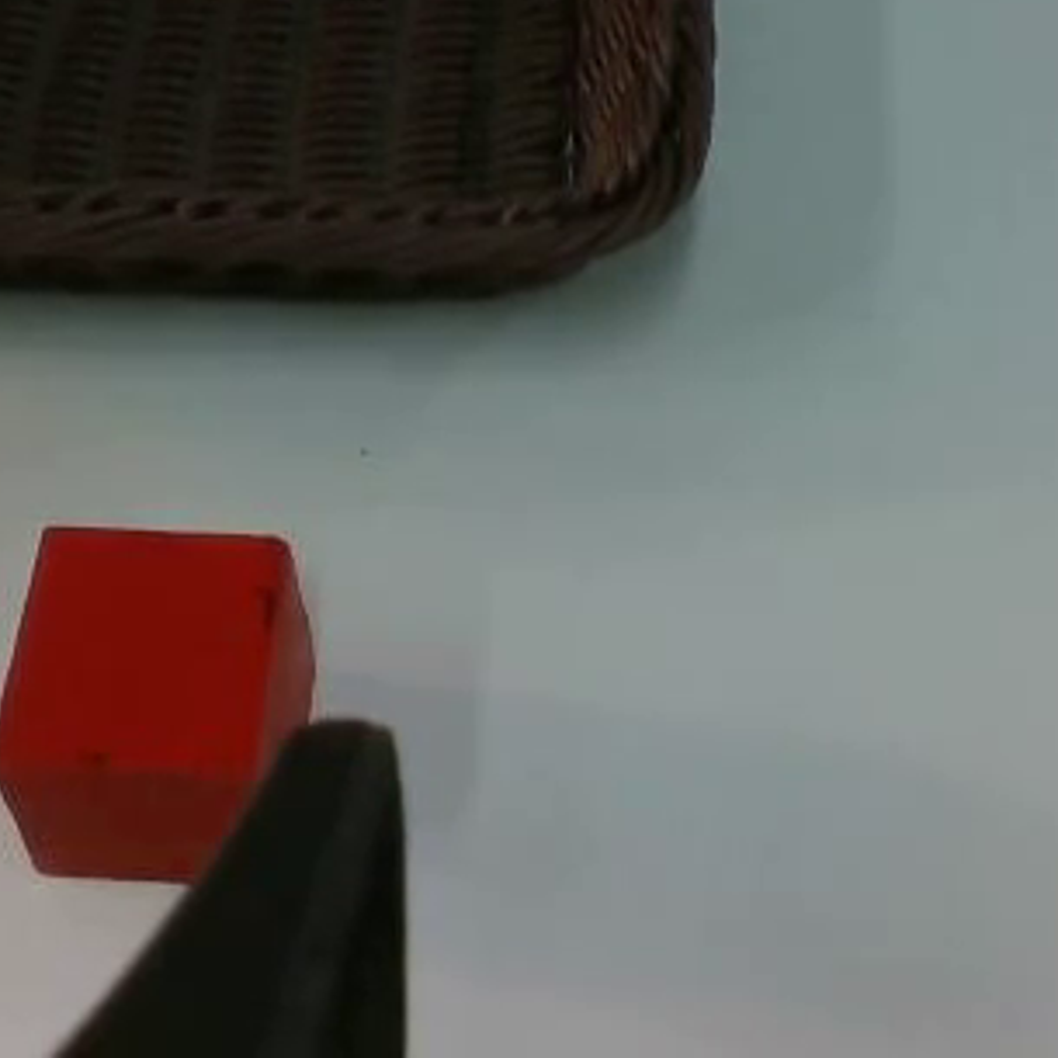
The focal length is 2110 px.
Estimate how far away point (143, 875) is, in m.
0.407
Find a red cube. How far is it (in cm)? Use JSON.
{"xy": [164, 650], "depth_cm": 38.4}
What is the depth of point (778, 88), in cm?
54.0
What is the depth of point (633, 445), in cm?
47.1
